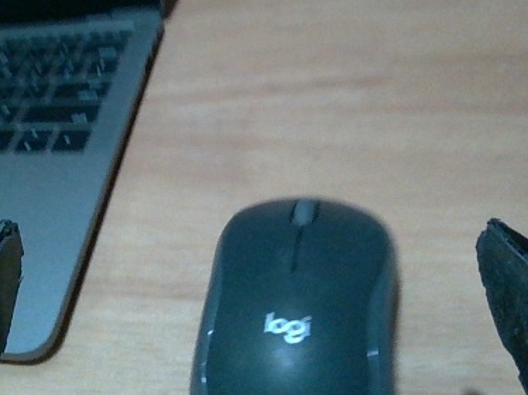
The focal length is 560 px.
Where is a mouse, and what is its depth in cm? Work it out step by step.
Pixel: (294, 326)
Edges: (201, 322), (392, 326)
Apparent size = √((392 - 201)² + (326 - 322)²) = 191 px
Real size ≈ 5.4 cm
Depth = focal length · real size / apparent size = 560 · 5.4 / 191 = 15.8 cm
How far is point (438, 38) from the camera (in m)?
0.297
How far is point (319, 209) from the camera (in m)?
0.179
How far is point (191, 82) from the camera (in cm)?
30.2
